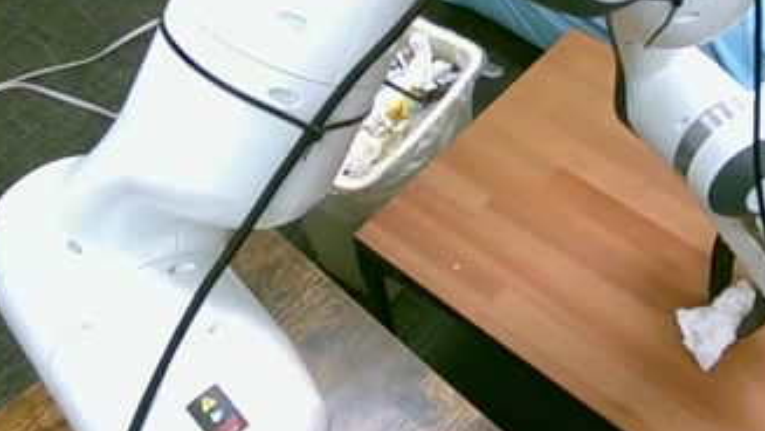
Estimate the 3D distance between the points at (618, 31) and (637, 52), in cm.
3.4
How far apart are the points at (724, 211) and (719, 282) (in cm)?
25.3
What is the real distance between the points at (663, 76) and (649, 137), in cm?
5.4
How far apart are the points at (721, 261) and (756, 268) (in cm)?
7.7
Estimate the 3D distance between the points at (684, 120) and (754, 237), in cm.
19.6
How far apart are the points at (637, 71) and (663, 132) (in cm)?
5.6
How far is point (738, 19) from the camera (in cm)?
57.7
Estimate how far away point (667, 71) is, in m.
0.783
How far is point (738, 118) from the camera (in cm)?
73.5
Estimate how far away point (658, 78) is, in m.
0.783
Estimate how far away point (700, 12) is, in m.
0.560
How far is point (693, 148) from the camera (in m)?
0.746
